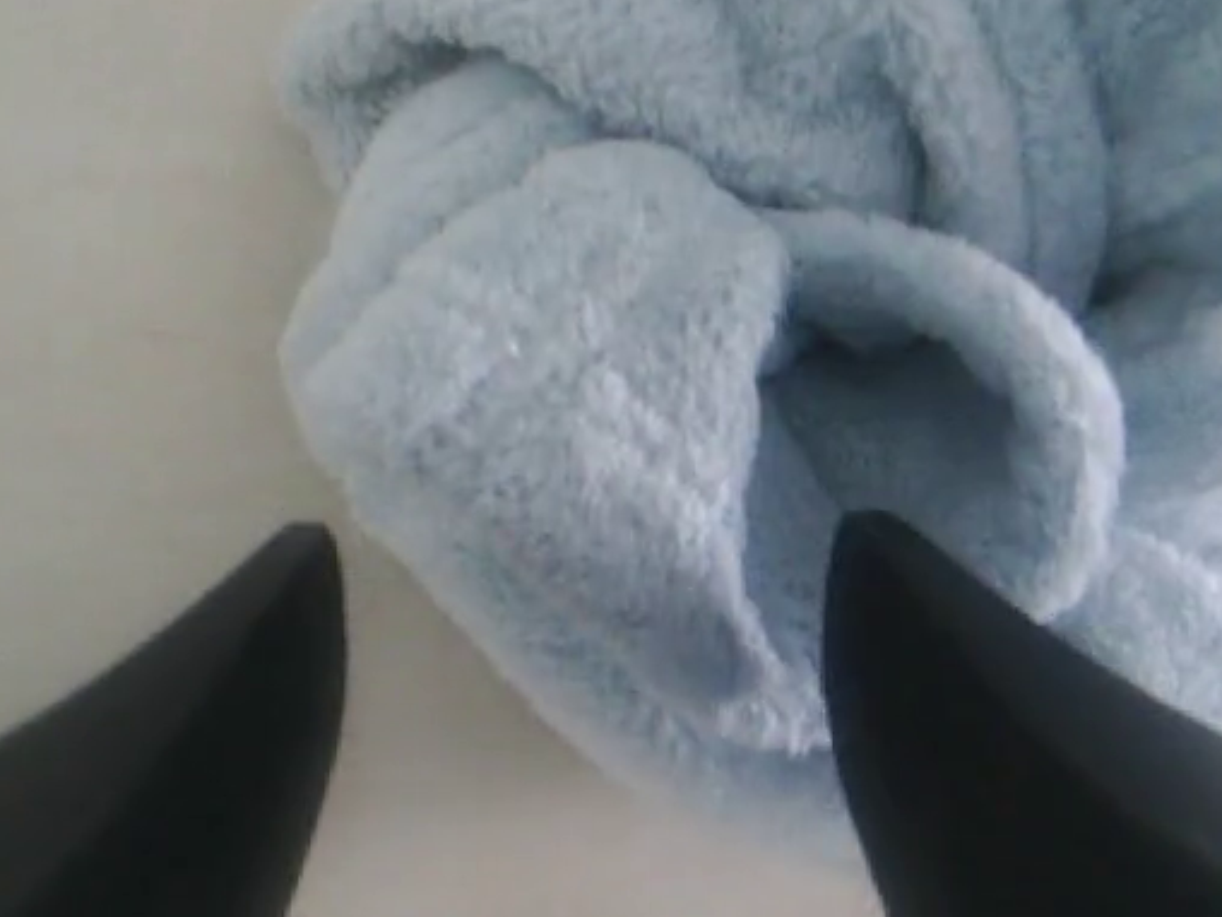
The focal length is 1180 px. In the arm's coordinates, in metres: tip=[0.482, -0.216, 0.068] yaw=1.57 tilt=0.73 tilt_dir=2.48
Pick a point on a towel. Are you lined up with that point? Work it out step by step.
Towel: at (797, 172)
Spot straight below the gripper: (563, 651)
Error right in the picture ≈ 0.035 m
Error up in the picture ≈ 0.060 m
Picture right, in the arm's axes = (cos(yaw), sin(yaw)) = (cos(1.57), sin(1.57)) = (0.001, 1.000)
Picture up, in the arm's axes = (-sin(yaw), cos(yaw)) = (-1.000, 0.001)
Move = error right · picture right + error up · picture up = 0.035 · (0.001, 1.000) + 0.060 · (-1.000, 0.001) = (-0.060, 0.035) m
Goal = tip + move = (0.482, -0.216) + (-0.060, 0.035) = (0.422, -0.181) m
Length of the move = √((-0.060)² + 0.035²) = 0.069 m
Lined up (within 0.02 m)? 0.069 ≥ 0.02, so no
